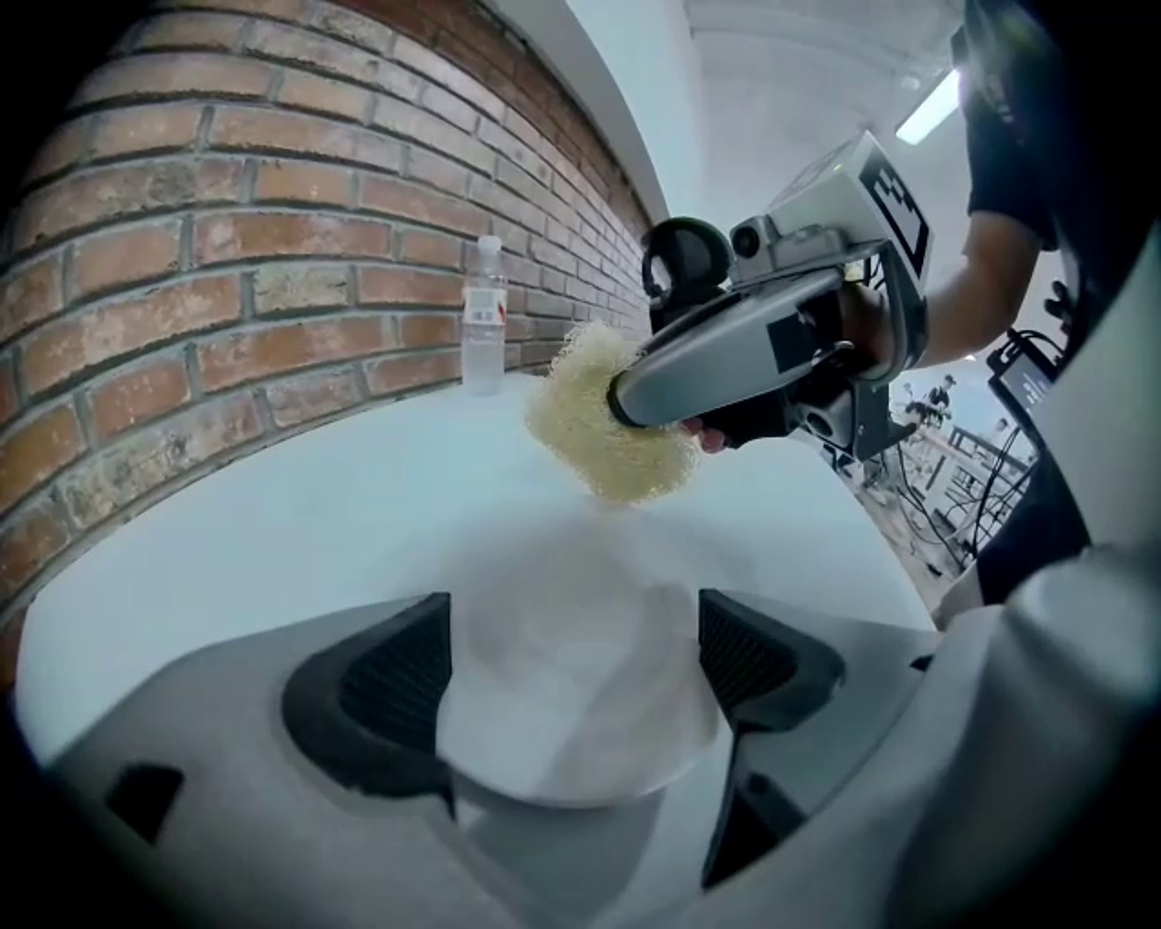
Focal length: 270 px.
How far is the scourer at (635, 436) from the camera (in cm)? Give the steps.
True size ≈ 7.9 cm
Edges: (554, 360), (684, 482)
Size in the image = √((684 − 554)² + (482 − 360)²) = 178 px
Distance = focal length × true size / size in the image = 270 × 7.9 / 178 = 12.0 cm
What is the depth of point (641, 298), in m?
1.357
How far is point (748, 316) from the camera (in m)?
0.078
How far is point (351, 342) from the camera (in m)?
0.259
